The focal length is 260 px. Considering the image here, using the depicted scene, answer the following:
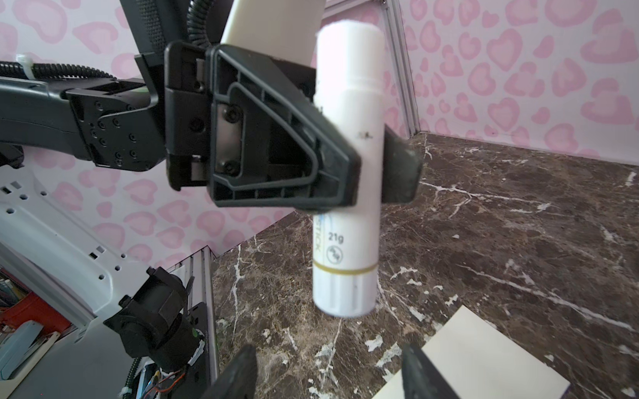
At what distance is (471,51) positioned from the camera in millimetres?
582

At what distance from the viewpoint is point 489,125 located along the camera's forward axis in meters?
0.627

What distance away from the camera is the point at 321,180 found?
3.18 inches

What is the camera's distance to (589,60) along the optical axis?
416 millimetres

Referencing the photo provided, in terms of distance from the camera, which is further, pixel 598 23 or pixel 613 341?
pixel 598 23

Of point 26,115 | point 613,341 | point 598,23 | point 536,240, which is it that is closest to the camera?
point 26,115

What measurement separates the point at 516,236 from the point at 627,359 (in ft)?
0.558

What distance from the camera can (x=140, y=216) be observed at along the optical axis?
2.089 ft

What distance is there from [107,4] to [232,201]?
0.648m

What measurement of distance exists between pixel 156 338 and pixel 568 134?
0.782 meters

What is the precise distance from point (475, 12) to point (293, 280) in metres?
0.652

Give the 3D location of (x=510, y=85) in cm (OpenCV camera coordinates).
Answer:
(41.6, -23.4, 54.2)

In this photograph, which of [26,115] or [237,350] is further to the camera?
[237,350]

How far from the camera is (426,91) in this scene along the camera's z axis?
2.475 feet

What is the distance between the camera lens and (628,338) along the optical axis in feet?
0.809

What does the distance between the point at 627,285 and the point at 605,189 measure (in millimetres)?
178

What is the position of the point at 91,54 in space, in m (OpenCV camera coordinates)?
(-0.451, -0.270, 0.518)

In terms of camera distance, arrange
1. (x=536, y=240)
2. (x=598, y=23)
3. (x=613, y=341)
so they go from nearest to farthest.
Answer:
1. (x=613, y=341)
2. (x=536, y=240)
3. (x=598, y=23)

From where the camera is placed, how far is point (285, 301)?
0.455 metres

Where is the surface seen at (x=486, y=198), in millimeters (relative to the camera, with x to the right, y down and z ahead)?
(310, -2, 468)

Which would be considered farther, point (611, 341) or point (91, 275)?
point (91, 275)

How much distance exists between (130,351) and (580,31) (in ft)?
2.707

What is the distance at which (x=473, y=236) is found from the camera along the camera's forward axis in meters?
0.410
